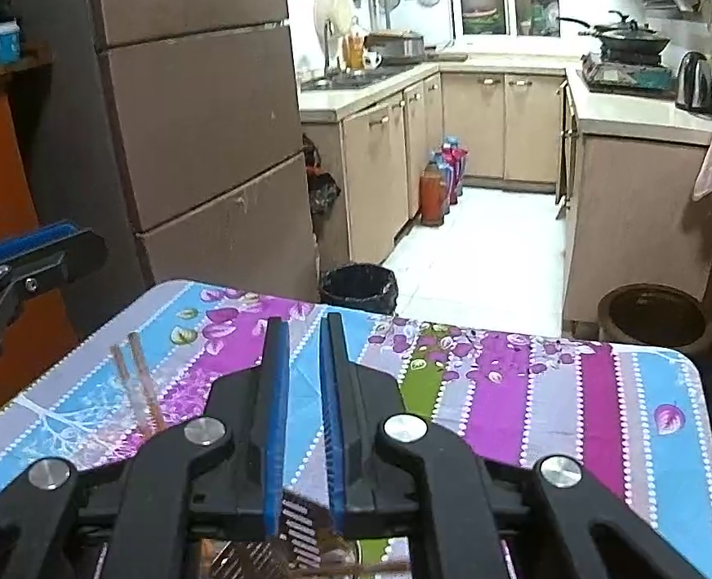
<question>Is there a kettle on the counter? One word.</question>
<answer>Yes</answer>
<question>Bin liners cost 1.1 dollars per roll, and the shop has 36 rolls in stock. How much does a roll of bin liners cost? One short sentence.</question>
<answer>A roll of bin liners costs 1.1 dollars.</answer>
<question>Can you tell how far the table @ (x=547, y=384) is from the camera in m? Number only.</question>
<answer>0.52</answer>
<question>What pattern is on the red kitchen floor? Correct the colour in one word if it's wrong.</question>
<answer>White</answer>
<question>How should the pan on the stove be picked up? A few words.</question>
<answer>By its handle, carefully</answer>
